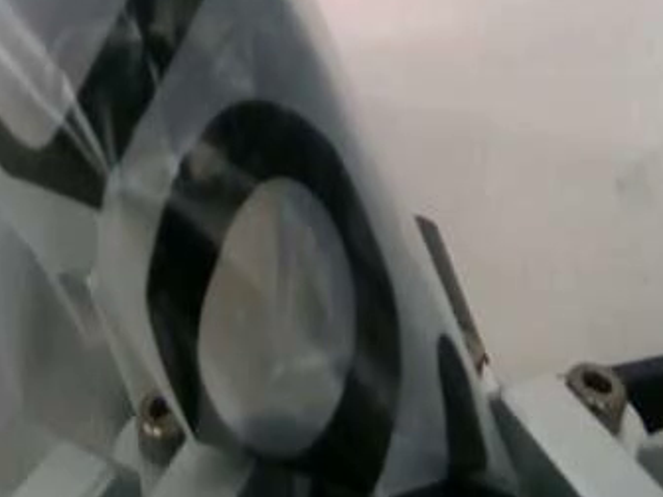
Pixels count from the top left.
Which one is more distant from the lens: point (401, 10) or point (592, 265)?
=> Point (592, 265) is farther.
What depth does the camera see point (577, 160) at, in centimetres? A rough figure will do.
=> Around 38cm.
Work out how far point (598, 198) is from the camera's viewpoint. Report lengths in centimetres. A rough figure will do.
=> 39cm, roughly.
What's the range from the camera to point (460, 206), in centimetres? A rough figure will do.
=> 39cm, roughly.
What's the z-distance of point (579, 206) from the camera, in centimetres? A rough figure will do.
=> Maybe 40cm.
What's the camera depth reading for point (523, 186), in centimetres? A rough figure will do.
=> About 39cm.
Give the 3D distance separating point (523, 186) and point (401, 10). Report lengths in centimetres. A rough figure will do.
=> Close to 11cm.
